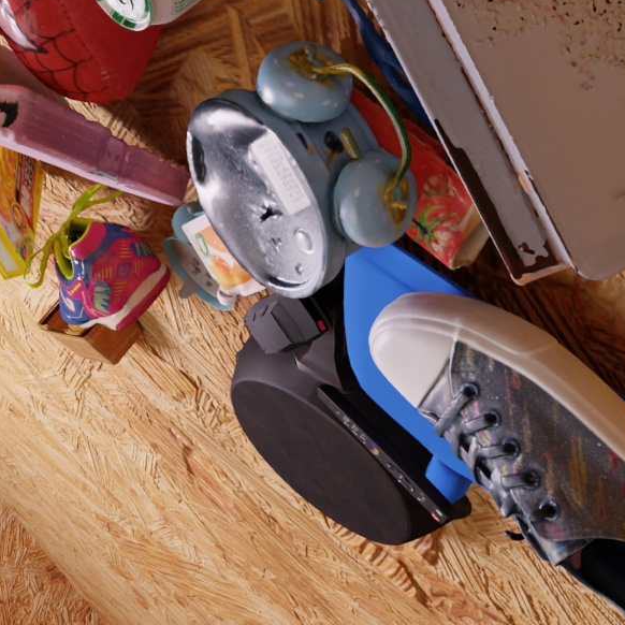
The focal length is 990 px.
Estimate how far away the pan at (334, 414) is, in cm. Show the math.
Edge pixels: (261, 300), (401, 545)
Real size ≈ 22.5 cm
Apparent size = √((401 - 261)² + (545 - 300)²) = 282 px
Distance from the camera = focal length · real size / apparent size = 990 · 22.5 / 282 = 79.0 cm
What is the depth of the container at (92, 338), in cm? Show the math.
Edge pixels: (38, 324), (132, 345)
Real size ≈ 10.3 cm
Apparent size = √((132 - 38)² + (345 - 324)²) = 96 px
Distance from the camera = focal length · real size / apparent size = 990 · 10.3 / 96 = 106.2 cm
